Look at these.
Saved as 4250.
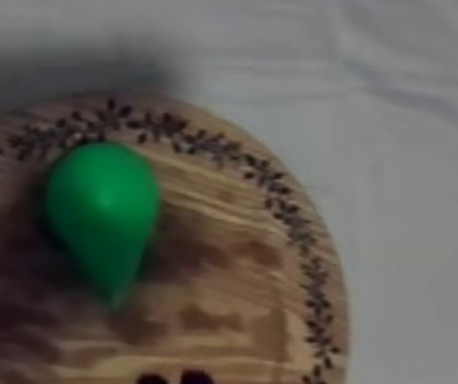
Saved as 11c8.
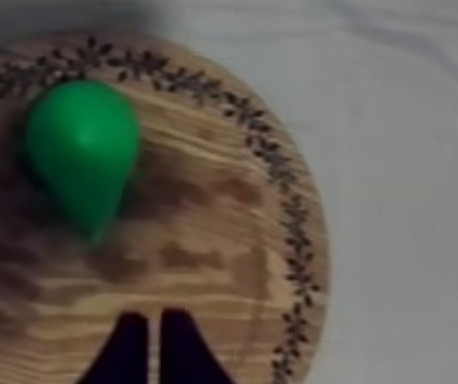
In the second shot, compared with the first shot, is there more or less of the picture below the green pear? more
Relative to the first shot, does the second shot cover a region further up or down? down
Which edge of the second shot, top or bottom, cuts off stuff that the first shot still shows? top
